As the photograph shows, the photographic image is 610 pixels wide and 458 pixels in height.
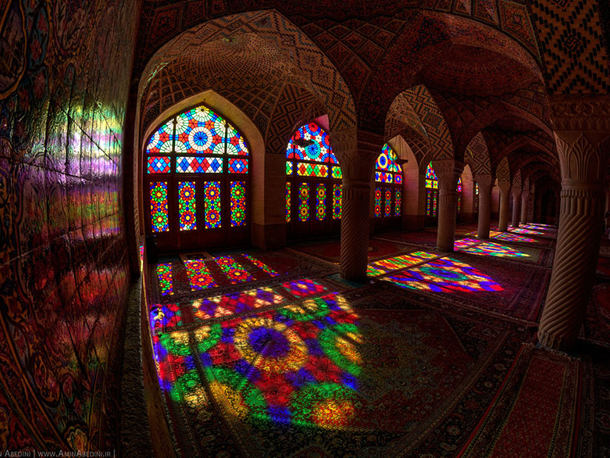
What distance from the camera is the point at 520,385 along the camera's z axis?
2344 mm

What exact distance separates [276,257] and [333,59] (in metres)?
4.26

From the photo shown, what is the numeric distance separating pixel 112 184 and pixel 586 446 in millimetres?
3197

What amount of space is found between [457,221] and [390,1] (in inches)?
566

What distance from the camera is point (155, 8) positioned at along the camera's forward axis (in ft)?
11.5

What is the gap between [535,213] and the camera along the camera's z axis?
23.0 meters

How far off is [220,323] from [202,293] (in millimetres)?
1158

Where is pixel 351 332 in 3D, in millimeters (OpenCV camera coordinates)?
(496, 1106, 3292)

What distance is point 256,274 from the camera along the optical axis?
5675 millimetres

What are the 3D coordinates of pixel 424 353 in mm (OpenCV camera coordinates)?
(1116, 1161, 2841)

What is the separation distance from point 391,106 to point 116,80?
7.35 meters

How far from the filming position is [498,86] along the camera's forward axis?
6.66 m

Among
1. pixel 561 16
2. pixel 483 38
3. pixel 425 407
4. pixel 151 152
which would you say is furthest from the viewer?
pixel 151 152

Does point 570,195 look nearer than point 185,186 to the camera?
Yes

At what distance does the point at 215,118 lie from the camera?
817cm

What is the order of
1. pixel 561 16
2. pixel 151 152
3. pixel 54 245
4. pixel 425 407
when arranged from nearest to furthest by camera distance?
1. pixel 54 245
2. pixel 425 407
3. pixel 561 16
4. pixel 151 152

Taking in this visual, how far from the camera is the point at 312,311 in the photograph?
3.91 meters

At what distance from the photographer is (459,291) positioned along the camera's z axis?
4.64 meters

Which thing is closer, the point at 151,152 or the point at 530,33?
the point at 530,33

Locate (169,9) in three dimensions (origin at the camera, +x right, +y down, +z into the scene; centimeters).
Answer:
(-154, -250, 361)

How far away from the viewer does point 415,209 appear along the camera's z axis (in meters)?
12.9

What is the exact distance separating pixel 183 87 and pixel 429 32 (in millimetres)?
4902

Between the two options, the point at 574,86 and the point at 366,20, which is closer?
the point at 574,86
